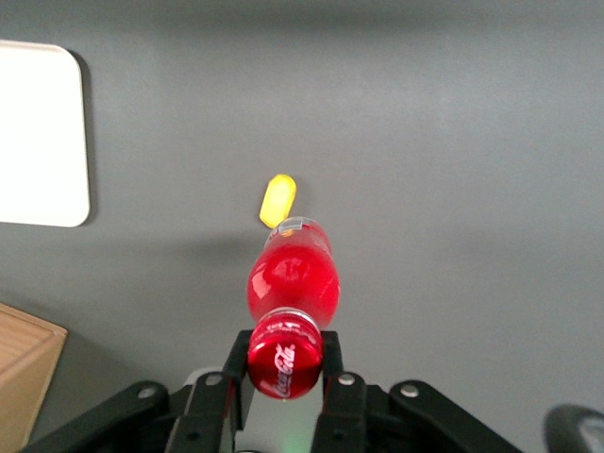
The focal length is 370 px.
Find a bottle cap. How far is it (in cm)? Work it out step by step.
Pixel: (286, 342)
Endpoints: (279, 398), (292, 309)
Size in the image = √((292 - 279)² + (398 - 309)²) = 90 px
Physical size ≈ 3.1 cm
Distance = focal length × physical size / size in the image = 370 × 3.1 / 90 = 12.7 cm
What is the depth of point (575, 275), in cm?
61.6
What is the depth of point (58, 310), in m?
0.620
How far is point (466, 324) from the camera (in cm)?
63.4
